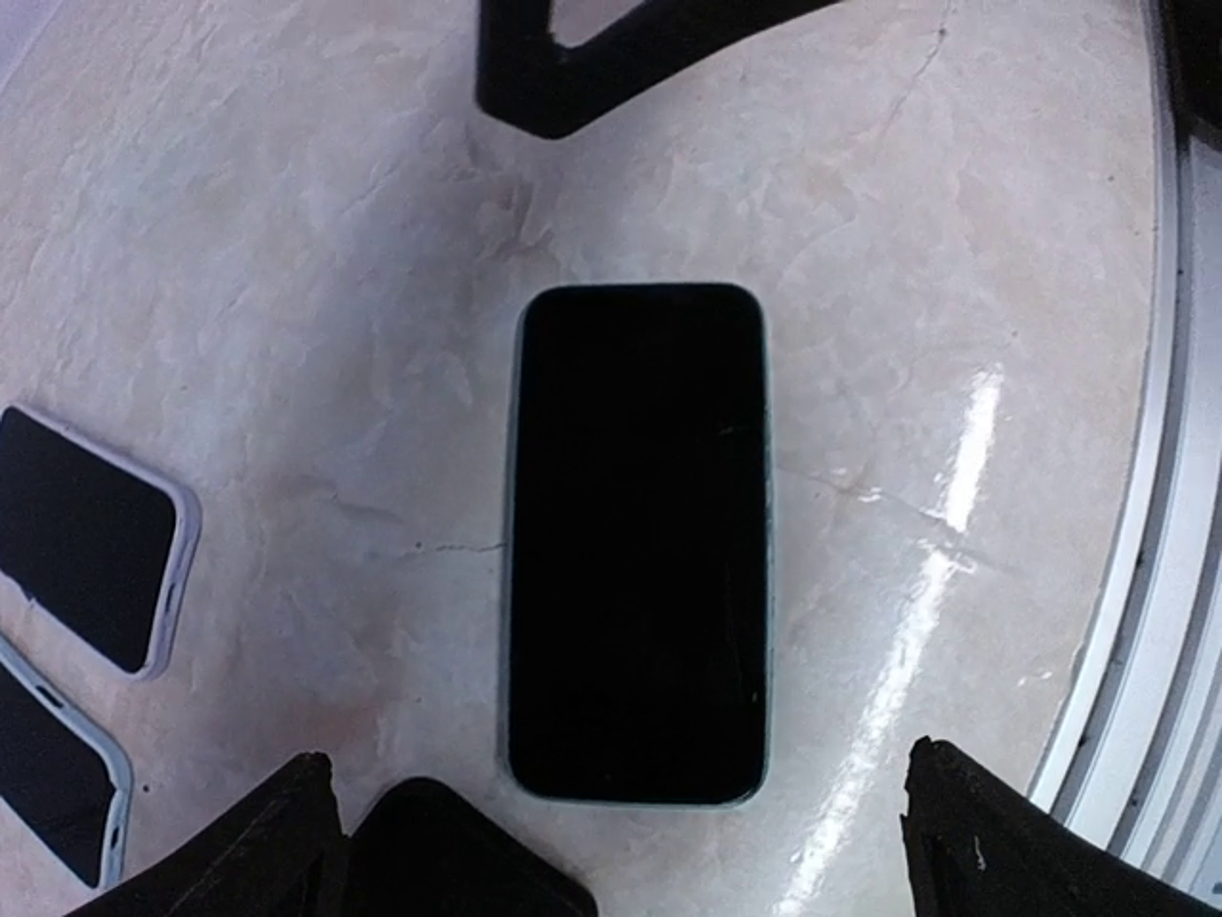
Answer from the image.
Question: If I'm looking through this camera, how far away is the phone at x=638, y=535?
Answer: 17.9 cm

Question: Does the phone at x=638, y=535 stretch wider than 4.6 cm? Yes or no?
Answer: yes

Question: Compute the real length of the phone at x=638, y=535.
Answer: 14.4 cm

